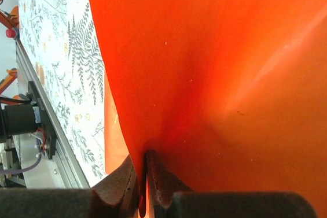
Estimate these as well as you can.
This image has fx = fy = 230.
How far ahead of the fingertips is the paper near x=220, y=73, measured along the gripper's pointing direction? (in centimeters)
1.9 centimetres
In image terms, is the paper near x=220, y=73 left of the end effector?
(A) Yes (B) No
(B) No
